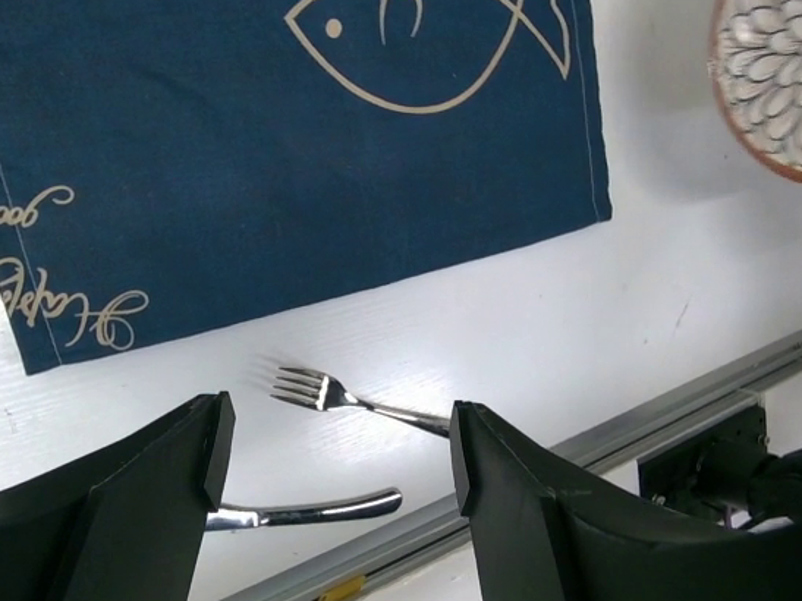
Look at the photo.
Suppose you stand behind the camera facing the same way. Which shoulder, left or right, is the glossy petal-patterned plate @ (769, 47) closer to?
Right.

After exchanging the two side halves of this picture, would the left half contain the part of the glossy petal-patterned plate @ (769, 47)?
Yes.

